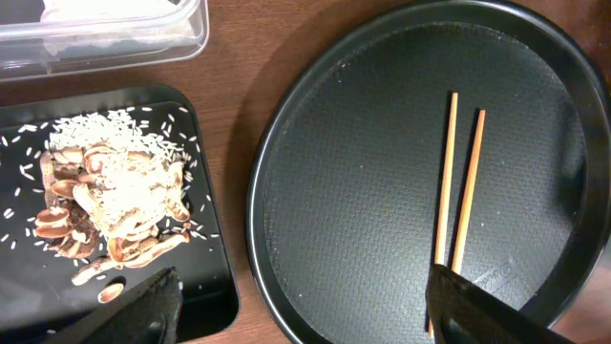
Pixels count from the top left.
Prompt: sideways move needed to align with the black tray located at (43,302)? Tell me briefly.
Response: Measured left/right from the fingertips, the black tray located at (43,302) sits 0.209 m left.

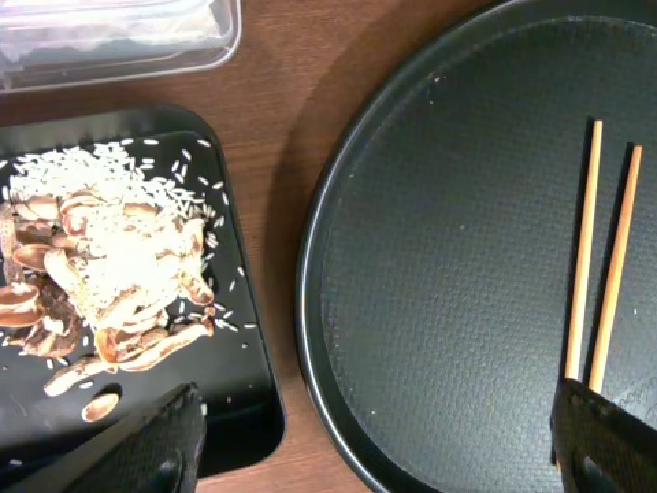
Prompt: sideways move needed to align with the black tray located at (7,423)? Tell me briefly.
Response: Measured left/right from the fingertips, the black tray located at (7,423) sits 0.207 m left.

